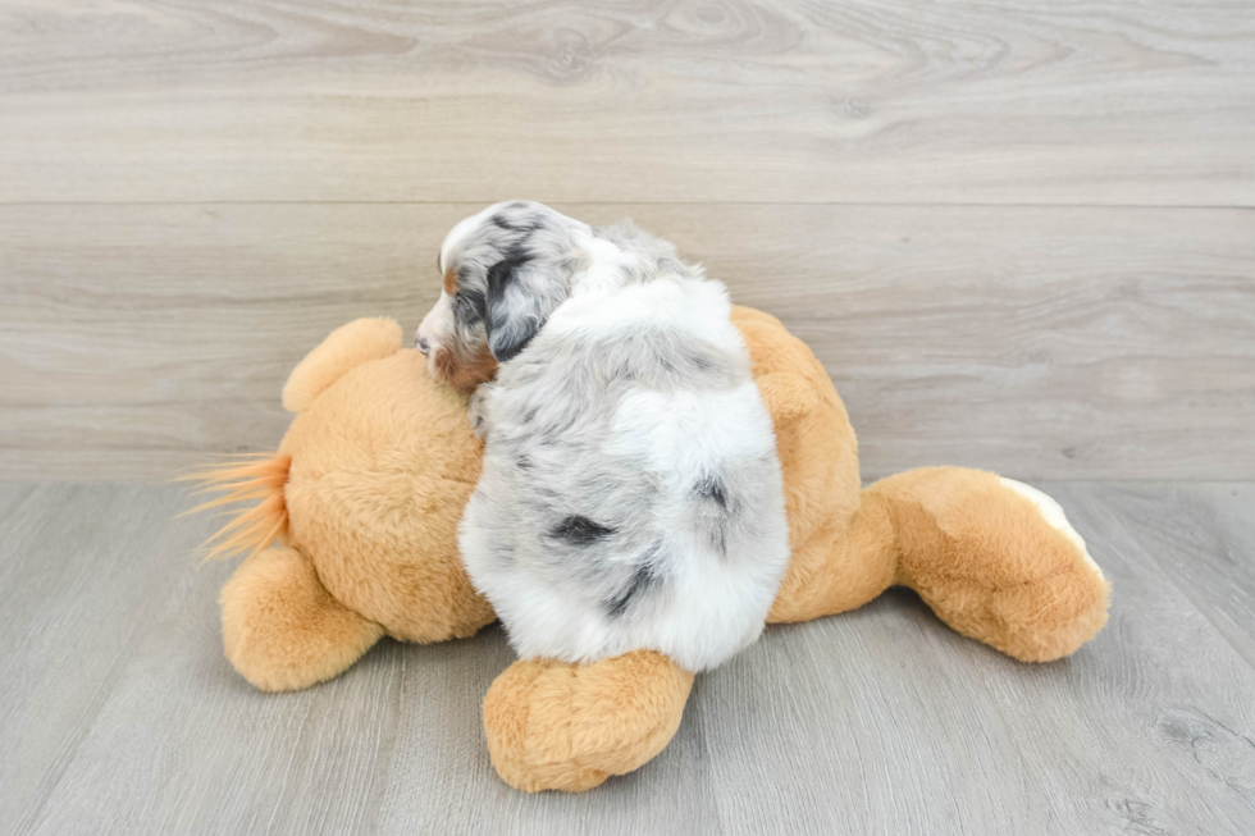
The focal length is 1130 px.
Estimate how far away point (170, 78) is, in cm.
72.6
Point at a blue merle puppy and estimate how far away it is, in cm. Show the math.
Pixel: (607, 439)
Edges: (519, 201), (692, 670)
Size in the image = √((692 − 519)² + (670 − 201)²) = 500 px
Real size ≈ 25.1 cm
Depth = focal length × real size ÷ size in the image = 1130 × 25.1 ÷ 500 = 56.7 cm
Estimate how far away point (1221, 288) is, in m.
0.807
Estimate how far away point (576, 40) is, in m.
0.716
